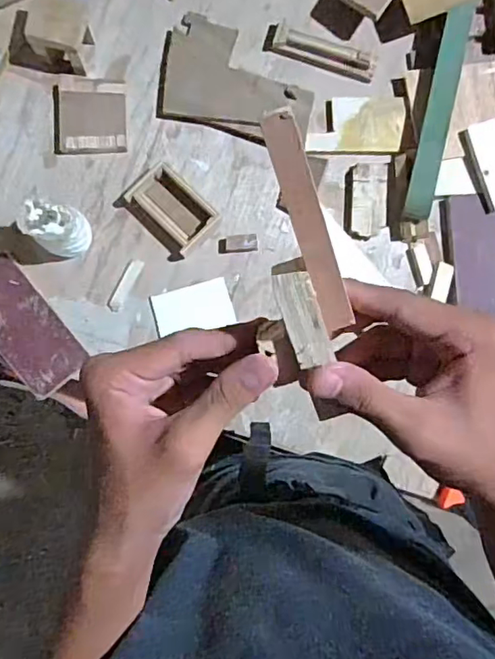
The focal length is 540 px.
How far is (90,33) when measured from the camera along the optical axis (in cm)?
74.8

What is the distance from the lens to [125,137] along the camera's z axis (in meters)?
0.754

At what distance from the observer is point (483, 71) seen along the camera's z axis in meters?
0.762

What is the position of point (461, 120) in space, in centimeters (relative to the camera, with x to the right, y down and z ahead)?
(30.6, -30.0, 75.3)

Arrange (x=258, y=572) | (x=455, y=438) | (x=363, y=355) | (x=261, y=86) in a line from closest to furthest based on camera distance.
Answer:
(x=455, y=438), (x=363, y=355), (x=258, y=572), (x=261, y=86)

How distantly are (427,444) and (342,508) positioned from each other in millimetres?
207

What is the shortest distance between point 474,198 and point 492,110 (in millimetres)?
136

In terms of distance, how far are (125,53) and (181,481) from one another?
701 mm

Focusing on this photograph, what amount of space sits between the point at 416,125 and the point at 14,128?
0.570 m

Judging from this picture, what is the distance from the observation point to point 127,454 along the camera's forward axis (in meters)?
0.264

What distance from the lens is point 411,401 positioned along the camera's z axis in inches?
10.07

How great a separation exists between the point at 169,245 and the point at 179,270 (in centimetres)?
3.8

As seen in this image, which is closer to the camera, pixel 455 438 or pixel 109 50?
pixel 455 438

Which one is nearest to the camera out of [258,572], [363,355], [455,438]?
[455,438]

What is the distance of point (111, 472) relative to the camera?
0.265m

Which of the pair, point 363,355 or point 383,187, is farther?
point 383,187

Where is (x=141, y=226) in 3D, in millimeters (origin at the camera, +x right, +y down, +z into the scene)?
(-150, -147, 756)

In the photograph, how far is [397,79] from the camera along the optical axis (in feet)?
2.524

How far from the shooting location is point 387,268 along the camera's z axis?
0.767m

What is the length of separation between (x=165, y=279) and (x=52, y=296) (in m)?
0.156

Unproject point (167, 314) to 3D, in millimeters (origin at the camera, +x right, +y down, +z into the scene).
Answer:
(-113, -22, 766)

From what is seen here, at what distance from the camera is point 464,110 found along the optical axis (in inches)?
29.68
